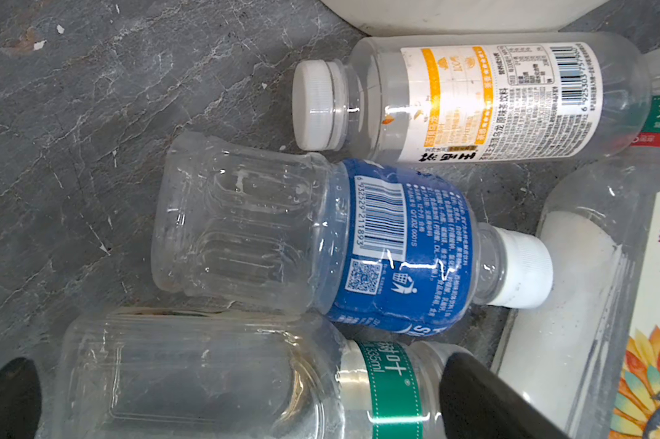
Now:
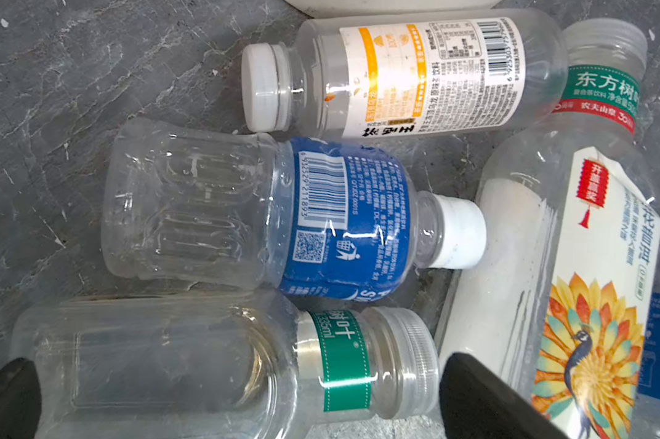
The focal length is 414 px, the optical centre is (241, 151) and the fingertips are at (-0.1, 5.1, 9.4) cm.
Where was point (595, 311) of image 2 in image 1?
out of view
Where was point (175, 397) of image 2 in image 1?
[212, 415]
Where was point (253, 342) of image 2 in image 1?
[296, 367]
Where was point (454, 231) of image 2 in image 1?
[517, 268]
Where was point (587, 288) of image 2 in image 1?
out of view
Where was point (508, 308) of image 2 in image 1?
[577, 357]
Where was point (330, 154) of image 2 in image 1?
[387, 179]
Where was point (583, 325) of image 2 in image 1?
out of view
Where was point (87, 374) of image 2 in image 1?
[126, 384]
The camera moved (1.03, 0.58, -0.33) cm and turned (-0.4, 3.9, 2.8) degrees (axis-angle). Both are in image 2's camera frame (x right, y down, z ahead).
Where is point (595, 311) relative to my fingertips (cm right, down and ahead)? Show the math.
Same point in image 1: out of view, so can't triangulate
Depth ≈ 15.4 cm
Right of the camera ≈ 13.2 cm
Down from the camera ≈ 5.6 cm
Offset = (right, down, depth) − fingertips = (13.2, 5.6, 15.4) − (-0.1, 5.1, 9.4) = (13.3, 0.5, 6.0) cm
If I closed now, would that point be between the fingertips? no
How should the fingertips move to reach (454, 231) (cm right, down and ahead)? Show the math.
Same point in image 1: (517, 268)
Lens distortion: small
Corrected for the turn = (517, 268) rotated by (0.4, -3.9, -2.8) degrees = (483, 248)
Disparity in x = 483 − 454 = 29 px
Pixels from centre = 483 − 241 = 242 px
Depth = (focal length × move right − pixels from centre × move ahead) ÷ disparity = (414 × 1.03 − 242 × (-0.33)) ÷ 29 = (426.42 − (-79.86)) ÷ 29 = 506.28 ÷ 29 = 17.5 cm
Right of the camera ≈ 9.1 cm
Down from the camera ≈ 3.2 cm
Offset = (right, down, depth) − fingertips = (9.1, 3.2, 17.5) − (-0.1, 5.1, 9.4) = (9.2, -1.9, 8.1) cm
If I closed now, would that point be between the fingertips? no
